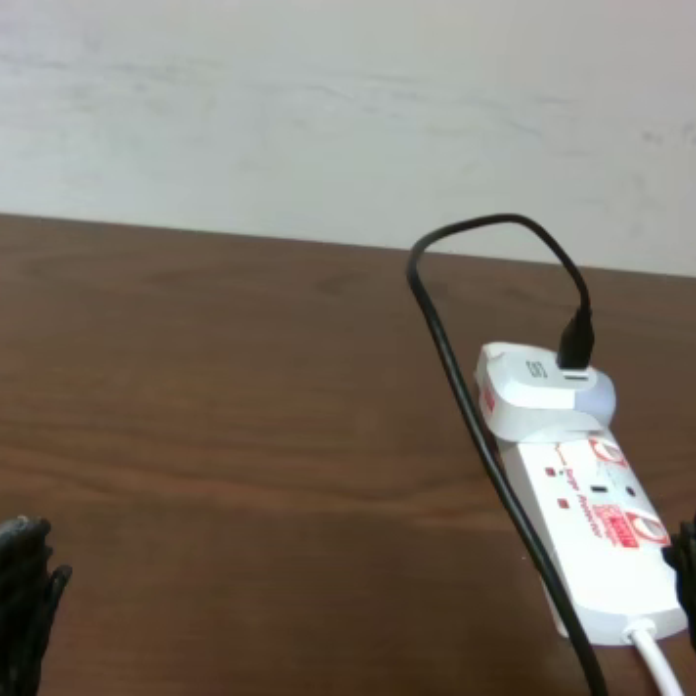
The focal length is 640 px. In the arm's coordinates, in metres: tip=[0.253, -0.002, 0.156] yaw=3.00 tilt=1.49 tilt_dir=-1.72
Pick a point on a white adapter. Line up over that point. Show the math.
White adapter: at (546, 405)
Spot straight below the gripper: below the image
Gap right in the image ≈ 0.115 m
Gap up in the image ≈ 0.216 m
Image right, in the arm's axes = (cos(yaw), sin(yaw)) = (cos(3.00), sin(3.00)) = (-0.990, 0.141)
Image up, in the arm's axes = (-sin(yaw), cos(yaw)) = (-0.141, -0.990)
Move = gap right × image right + gap up × image up = 0.115 × (-0.990, 0.141) + 0.216 × (-0.141, -0.990) = (-0.144, -0.198) m
Target = tip + move = (0.253, -0.002) + (-0.144, -0.198) = (0.109, -0.200) m
Distance to move = √((-0.144)² + (-0.198)²) = 0.245 m
Lined up before moving (within 0.02 m)? 0.245 ≥ 0.02, so no
